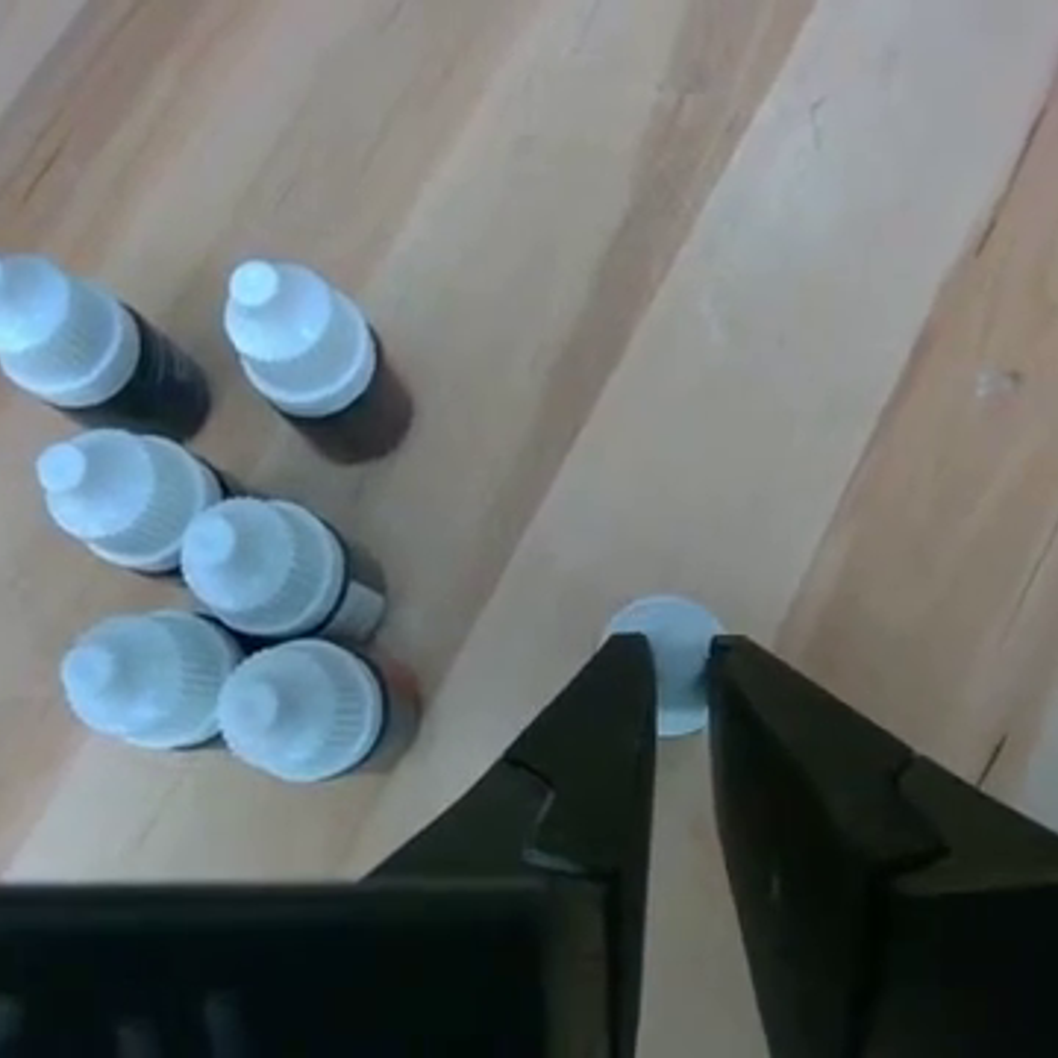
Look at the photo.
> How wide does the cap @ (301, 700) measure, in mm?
20 millimetres
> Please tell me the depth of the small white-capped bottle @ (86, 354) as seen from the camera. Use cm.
13.1 centimetres
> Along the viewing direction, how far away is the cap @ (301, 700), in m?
0.114 metres
